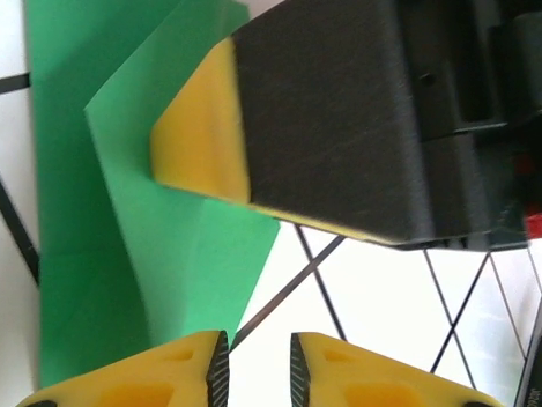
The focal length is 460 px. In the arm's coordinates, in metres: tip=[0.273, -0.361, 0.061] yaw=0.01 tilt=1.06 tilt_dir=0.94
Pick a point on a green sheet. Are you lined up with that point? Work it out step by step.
Green sheet: at (148, 264)
Spot straight below the gripper: (126, 346)
Gap right in the image: about -0.001 m
Gap up in the image: about 0.022 m
Image right, in the arm's axes = (cos(yaw), sin(yaw)) = (cos(0.01), sin(0.01)) = (1.000, 0.010)
Image up, in the arm's axes = (-sin(yaw), cos(yaw)) = (-0.010, 1.000)
Move = gap right * image right + gap up * image up = -0.001 * (1.000, 0.010) + 0.022 * (-0.010, 1.000) = (-0.001, 0.022) m
Goal = tip + move = (0.273, -0.361) + (-0.001, 0.022) = (0.272, -0.339) m
Distance to move = sqrt((-0.001)^2 + 0.022^2) = 0.022 m
Lined up (within 0.02 m)? 0.022 >= 0.02, so no
